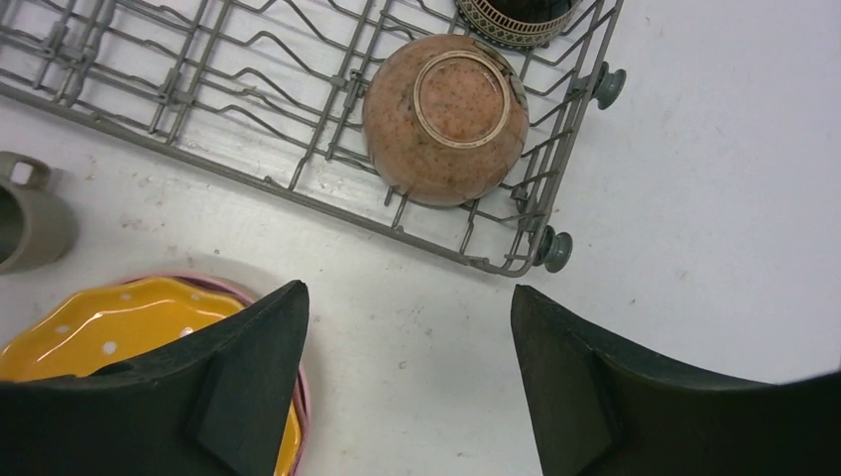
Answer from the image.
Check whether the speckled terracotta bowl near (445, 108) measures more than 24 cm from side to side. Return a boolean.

False

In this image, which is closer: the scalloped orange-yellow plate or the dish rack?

The scalloped orange-yellow plate

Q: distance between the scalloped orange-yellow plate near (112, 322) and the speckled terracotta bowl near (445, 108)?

Roughly 26.4 cm

